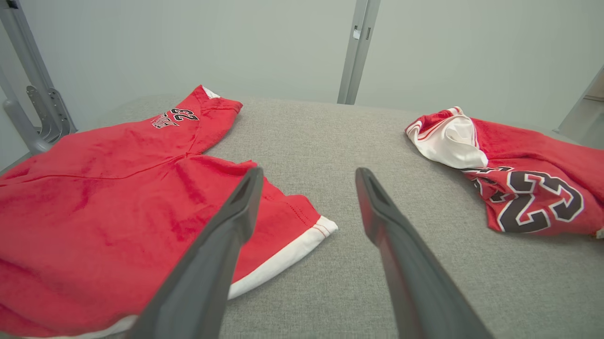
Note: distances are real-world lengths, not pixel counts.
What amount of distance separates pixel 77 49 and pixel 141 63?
0.651 ft

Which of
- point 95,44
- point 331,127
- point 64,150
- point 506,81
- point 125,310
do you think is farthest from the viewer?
point 506,81

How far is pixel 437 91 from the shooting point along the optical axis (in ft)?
2.78

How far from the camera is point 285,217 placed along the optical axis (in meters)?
0.21

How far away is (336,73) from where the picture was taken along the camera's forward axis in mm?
785

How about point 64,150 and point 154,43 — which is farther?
point 154,43

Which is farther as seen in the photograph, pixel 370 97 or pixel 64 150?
pixel 370 97

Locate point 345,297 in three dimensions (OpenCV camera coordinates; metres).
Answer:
(0.036, 0.112, 0.188)

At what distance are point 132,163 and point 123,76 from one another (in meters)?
0.70

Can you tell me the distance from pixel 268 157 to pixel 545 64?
1120 millimetres

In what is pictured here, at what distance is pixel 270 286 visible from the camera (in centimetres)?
18.7

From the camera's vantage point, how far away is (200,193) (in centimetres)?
21.4

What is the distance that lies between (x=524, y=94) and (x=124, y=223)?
126.3 cm

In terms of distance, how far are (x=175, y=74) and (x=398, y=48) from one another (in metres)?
0.74

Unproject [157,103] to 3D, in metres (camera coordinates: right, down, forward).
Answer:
(-0.272, -0.111, 0.430)

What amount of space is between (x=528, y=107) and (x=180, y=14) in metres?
1.31

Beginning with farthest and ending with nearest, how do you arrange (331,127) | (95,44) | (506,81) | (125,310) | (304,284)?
1. (506,81)
2. (95,44)
3. (331,127)
4. (304,284)
5. (125,310)

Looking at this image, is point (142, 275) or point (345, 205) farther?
point (345, 205)

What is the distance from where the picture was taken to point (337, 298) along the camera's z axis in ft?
0.61

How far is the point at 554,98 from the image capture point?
0.88m

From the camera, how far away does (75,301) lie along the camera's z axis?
0.14 meters

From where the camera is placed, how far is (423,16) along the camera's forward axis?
702 millimetres

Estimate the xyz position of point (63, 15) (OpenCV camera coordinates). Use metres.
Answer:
(-0.707, -0.436, 0.632)
